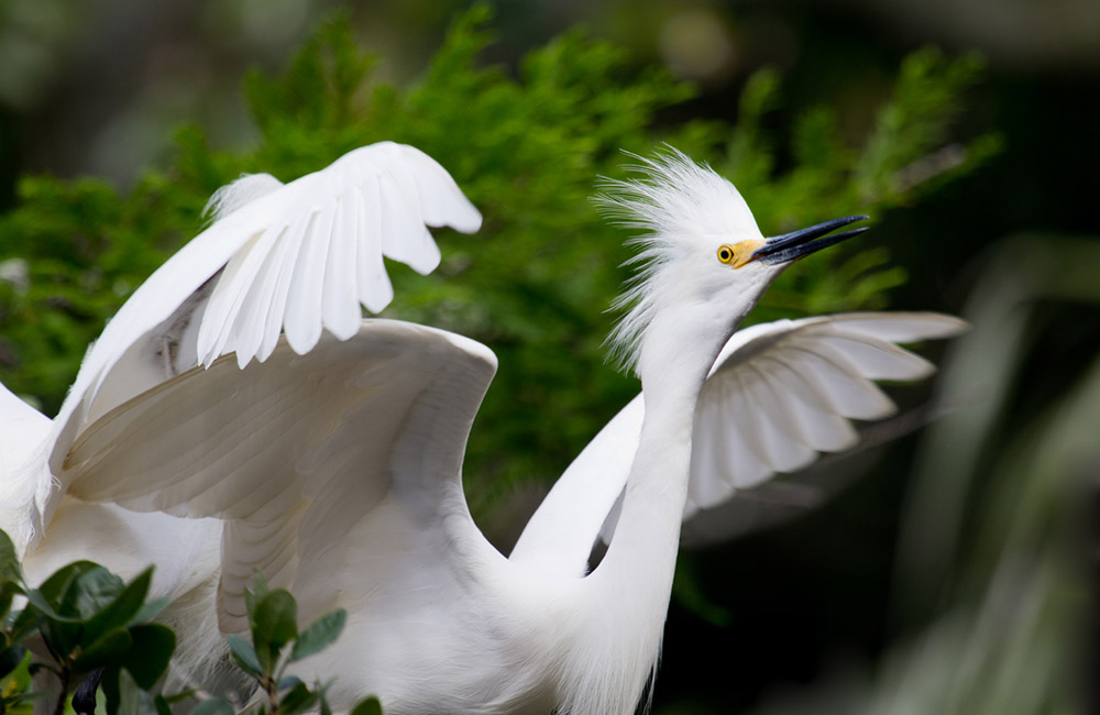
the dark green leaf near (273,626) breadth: 3.0 cm
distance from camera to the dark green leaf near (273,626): 105.9 cm
